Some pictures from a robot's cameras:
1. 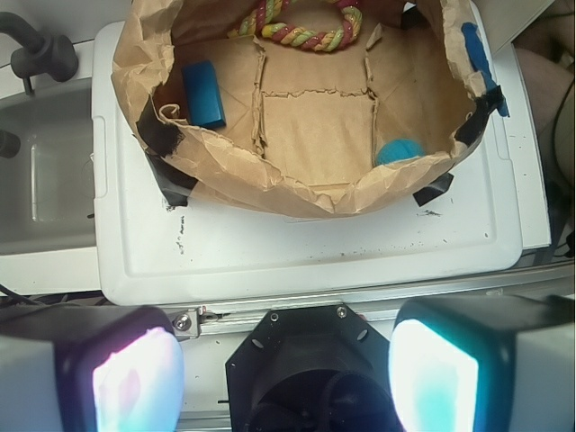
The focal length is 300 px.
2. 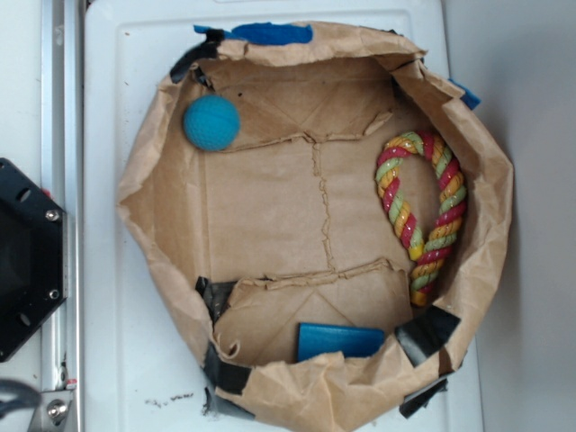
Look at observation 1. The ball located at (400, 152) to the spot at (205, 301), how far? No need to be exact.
217 mm.
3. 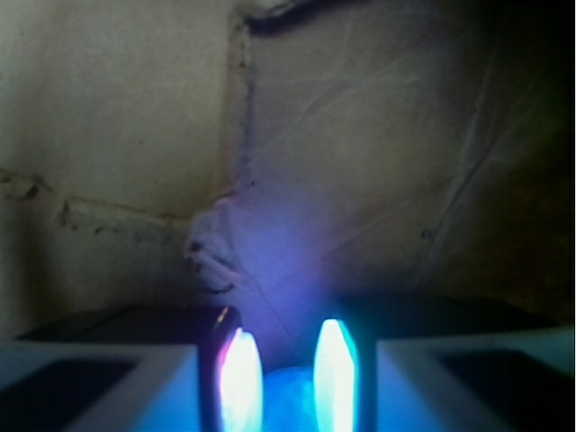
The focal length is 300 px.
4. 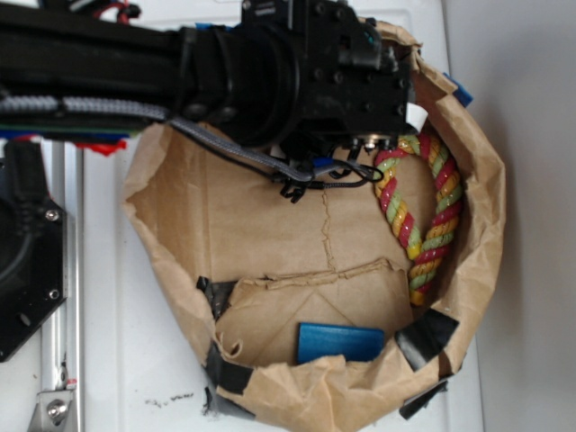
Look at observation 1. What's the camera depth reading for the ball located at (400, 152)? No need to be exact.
242 mm.
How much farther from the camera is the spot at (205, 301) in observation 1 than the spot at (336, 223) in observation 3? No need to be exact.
216 mm.
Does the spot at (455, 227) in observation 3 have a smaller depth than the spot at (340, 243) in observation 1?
Yes.
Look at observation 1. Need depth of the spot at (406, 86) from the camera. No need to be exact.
285 mm.
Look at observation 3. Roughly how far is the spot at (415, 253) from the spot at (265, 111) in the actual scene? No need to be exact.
47 mm.
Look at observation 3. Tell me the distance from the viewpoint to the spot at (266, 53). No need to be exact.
51 mm.
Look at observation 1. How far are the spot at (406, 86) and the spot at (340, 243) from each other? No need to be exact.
168 mm.
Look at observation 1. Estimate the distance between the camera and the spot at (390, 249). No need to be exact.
275 mm.
